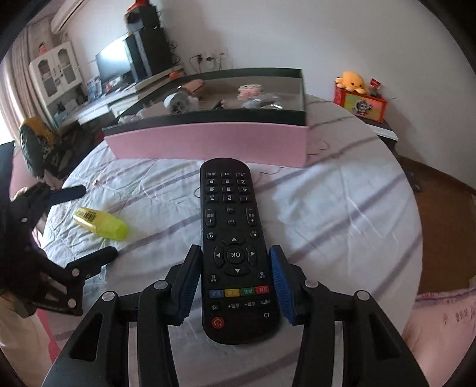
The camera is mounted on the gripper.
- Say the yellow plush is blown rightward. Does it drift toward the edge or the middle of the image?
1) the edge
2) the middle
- 1
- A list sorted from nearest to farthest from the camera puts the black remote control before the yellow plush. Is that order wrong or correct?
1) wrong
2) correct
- 2
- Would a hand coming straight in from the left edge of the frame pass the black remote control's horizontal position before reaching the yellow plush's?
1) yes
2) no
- 1
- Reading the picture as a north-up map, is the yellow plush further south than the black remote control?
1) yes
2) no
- 2
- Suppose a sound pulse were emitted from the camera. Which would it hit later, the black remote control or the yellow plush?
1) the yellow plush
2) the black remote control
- 1
